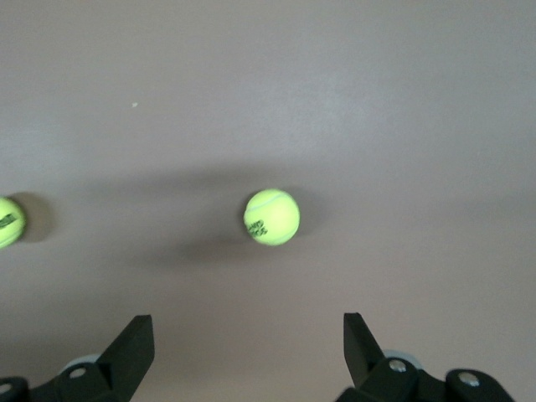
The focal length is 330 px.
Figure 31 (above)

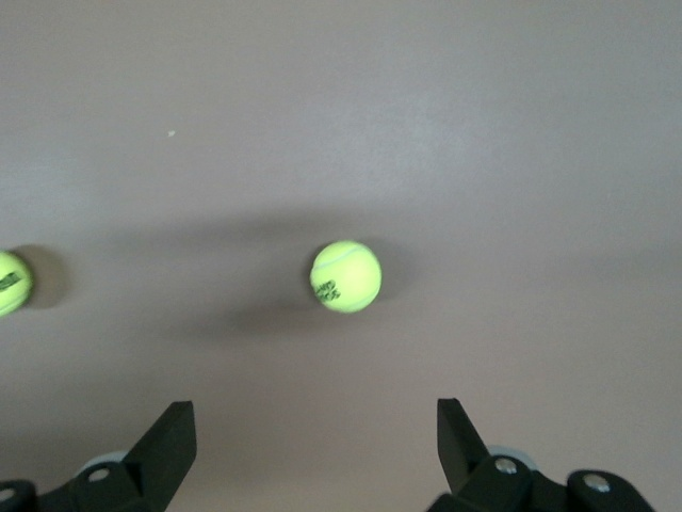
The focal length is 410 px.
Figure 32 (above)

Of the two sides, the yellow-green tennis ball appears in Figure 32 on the left.
